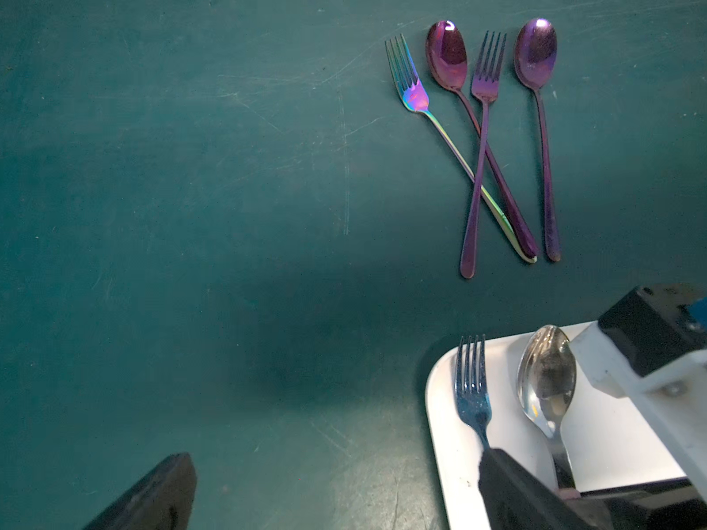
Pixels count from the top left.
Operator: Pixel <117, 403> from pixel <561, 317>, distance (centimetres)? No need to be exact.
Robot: A straight line from pixel <117, 403> to pixel <561, 317> would be 32 cm long.
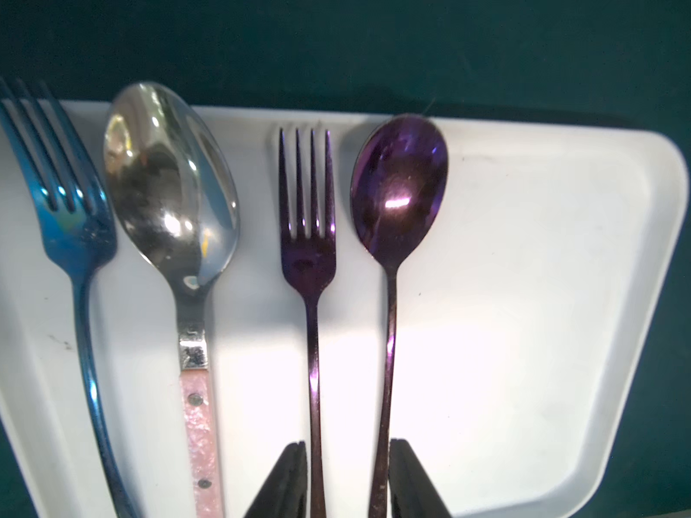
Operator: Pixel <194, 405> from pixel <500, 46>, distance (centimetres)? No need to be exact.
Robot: A straight line from pixel <194, 405> to pixel <500, 46> would be 20 cm long.
